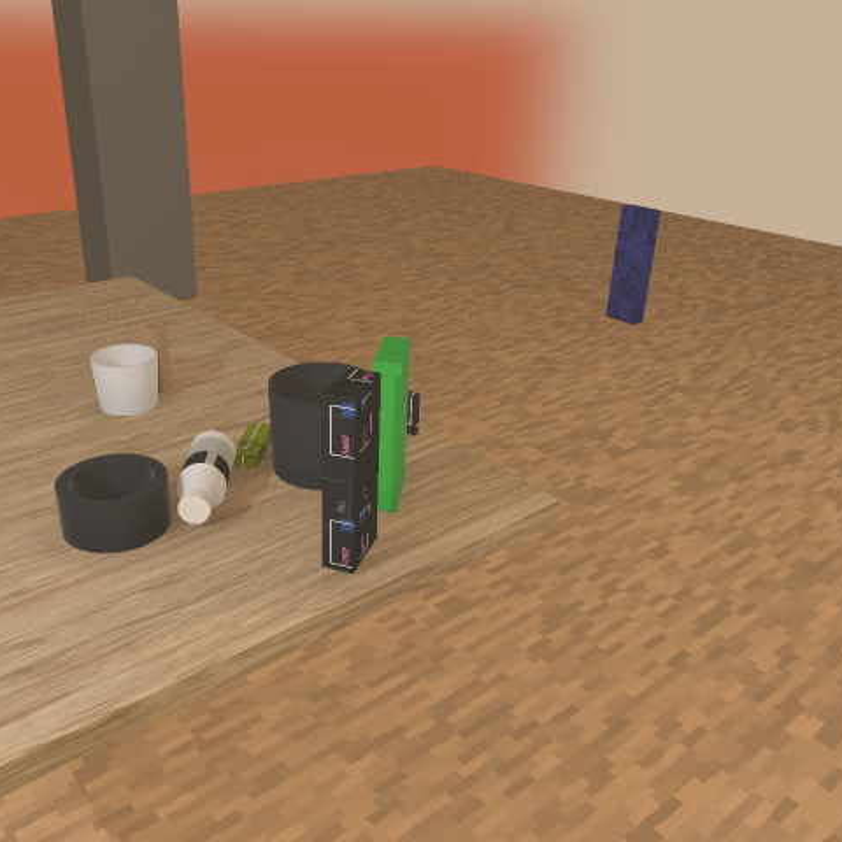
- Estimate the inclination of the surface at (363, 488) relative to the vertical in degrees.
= 0
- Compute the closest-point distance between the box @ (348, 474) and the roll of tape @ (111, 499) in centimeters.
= 16
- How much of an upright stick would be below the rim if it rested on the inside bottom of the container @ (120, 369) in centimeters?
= 6
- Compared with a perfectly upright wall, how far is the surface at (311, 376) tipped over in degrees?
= 1
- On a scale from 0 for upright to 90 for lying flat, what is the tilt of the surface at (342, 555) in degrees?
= 0
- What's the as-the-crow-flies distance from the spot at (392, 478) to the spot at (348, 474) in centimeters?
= 12
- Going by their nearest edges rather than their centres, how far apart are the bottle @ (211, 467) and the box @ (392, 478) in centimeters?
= 14
